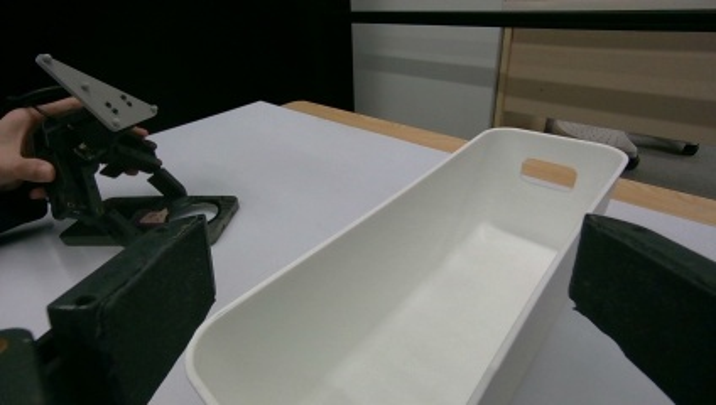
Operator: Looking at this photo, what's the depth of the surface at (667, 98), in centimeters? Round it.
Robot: about 113 cm
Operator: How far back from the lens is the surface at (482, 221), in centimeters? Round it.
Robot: about 33 cm
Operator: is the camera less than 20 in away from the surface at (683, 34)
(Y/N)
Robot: N
